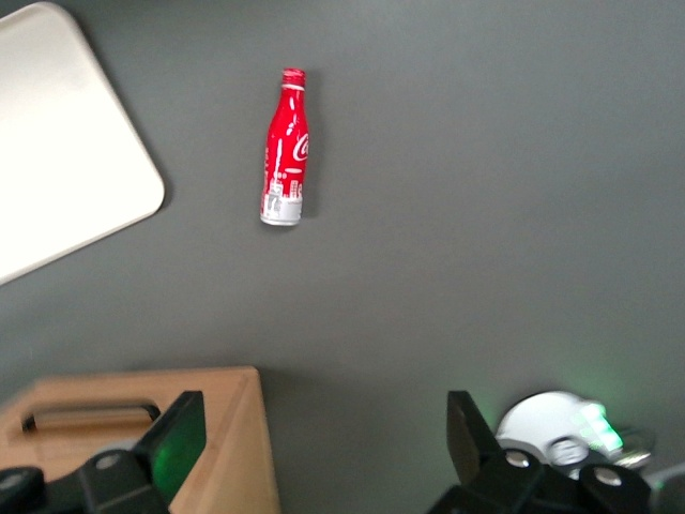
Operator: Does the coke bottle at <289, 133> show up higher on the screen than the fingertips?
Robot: Yes.
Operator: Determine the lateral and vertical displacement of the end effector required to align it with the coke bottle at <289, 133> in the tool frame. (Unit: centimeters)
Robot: 6 cm left and 16 cm up, roughly.
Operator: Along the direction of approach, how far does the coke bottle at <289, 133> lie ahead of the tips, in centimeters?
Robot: 35 cm along the approach axis.
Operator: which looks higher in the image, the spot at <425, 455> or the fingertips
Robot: In the image, the fingertips appear higher than the spot at <425, 455>.
